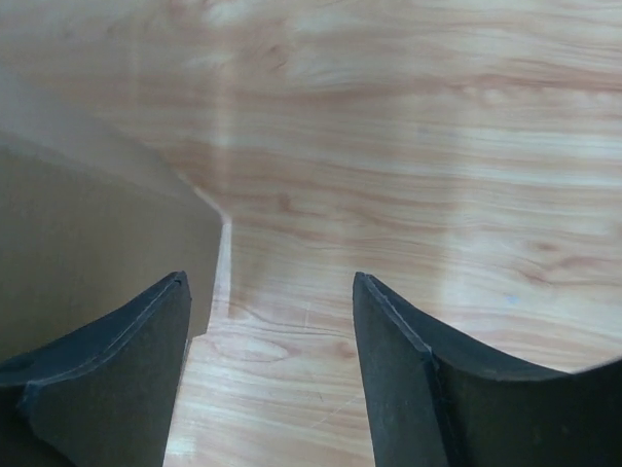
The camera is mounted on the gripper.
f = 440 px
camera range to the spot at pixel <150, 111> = 0.244 m
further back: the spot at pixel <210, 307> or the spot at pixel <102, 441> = the spot at pixel <210, 307>
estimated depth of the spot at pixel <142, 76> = 0.244 m
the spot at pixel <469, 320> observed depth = 0.221 m
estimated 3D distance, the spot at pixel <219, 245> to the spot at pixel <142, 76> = 0.107 m
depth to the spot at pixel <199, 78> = 0.238 m
